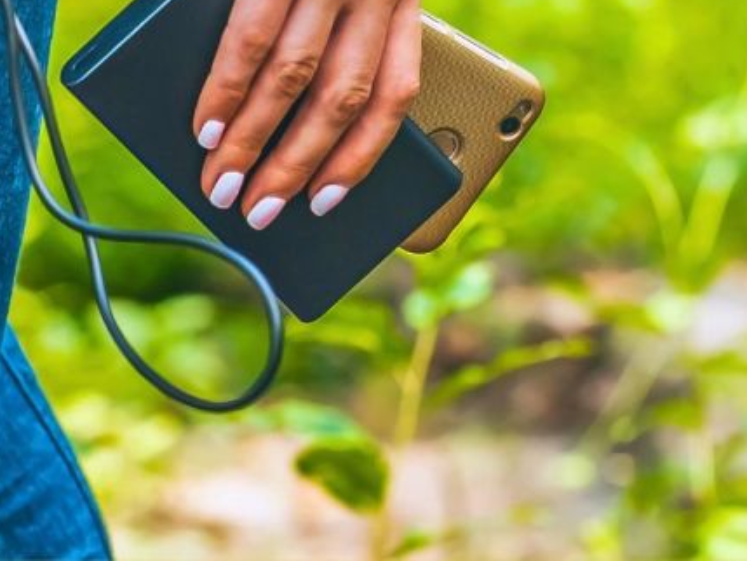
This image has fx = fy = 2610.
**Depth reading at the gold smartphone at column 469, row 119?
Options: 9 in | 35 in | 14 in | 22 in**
35 in

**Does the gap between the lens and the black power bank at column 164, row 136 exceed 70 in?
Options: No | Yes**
No

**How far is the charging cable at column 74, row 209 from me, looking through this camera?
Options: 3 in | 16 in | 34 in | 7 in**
34 in

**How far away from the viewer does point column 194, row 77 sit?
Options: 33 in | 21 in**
33 in

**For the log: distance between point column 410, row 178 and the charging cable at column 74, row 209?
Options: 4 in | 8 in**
4 in

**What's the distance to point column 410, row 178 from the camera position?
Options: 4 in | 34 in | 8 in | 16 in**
34 in

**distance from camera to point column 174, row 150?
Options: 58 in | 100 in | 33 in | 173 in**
33 in

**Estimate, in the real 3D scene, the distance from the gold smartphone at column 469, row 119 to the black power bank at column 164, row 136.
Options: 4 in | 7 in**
4 in

